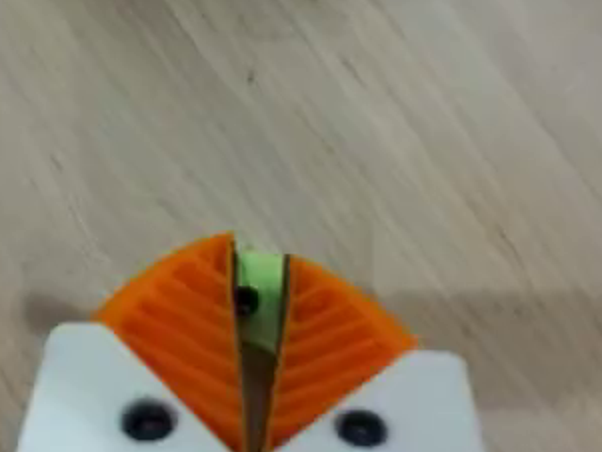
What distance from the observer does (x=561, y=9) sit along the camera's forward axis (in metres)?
0.26

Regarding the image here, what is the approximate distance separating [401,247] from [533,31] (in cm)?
8.8

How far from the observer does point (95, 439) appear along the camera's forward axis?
126 mm

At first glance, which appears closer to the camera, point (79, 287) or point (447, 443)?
point (447, 443)

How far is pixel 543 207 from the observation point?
24.3 cm

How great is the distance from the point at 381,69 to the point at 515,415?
0.388ft

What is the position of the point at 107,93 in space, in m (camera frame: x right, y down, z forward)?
(-0.065, -0.044, 0.240)

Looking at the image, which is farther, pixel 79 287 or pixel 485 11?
pixel 485 11

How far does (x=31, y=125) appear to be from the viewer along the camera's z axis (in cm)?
23.6

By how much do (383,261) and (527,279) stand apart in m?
0.04

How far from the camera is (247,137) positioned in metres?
0.24

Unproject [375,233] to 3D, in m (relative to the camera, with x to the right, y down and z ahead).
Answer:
(0.023, 0.002, 0.237)

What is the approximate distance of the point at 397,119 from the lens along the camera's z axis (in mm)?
245

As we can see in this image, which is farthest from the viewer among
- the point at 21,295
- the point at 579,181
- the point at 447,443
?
the point at 579,181

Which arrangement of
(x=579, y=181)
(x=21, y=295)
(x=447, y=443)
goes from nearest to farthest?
(x=447, y=443), (x=21, y=295), (x=579, y=181)

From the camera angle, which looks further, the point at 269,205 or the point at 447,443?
the point at 269,205

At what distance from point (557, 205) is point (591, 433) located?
71mm

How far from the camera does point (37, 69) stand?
0.24 meters

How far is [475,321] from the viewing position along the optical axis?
23.4 cm

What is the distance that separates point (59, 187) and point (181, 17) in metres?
0.07

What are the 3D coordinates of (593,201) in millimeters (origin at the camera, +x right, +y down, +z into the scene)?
(93, -8, 245)

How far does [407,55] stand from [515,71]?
3.6cm

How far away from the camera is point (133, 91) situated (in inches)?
9.47
